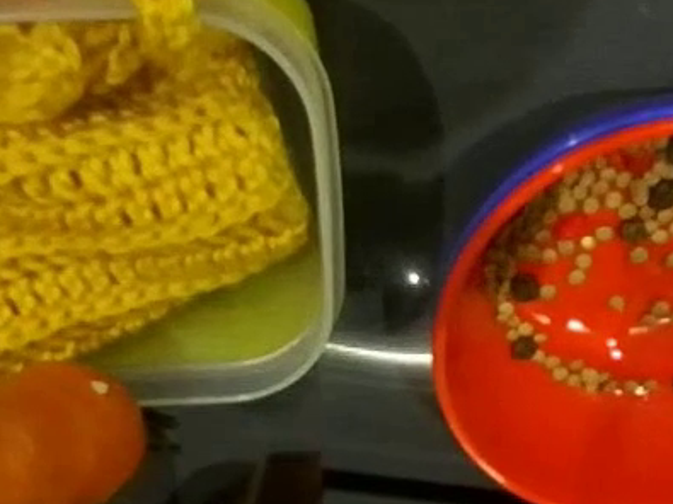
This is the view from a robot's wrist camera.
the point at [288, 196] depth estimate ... 317 millimetres
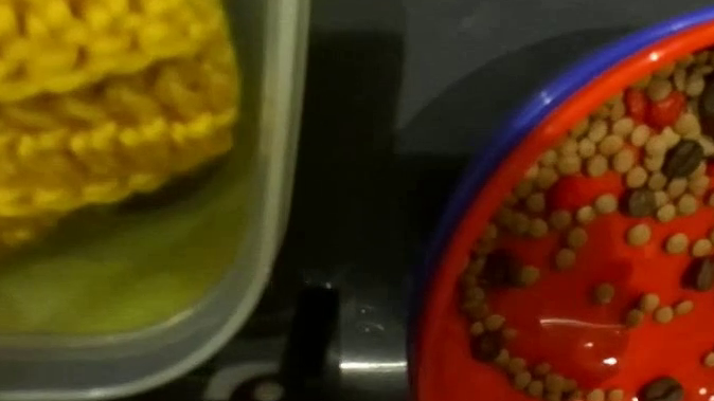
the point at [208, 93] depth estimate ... 120 millimetres
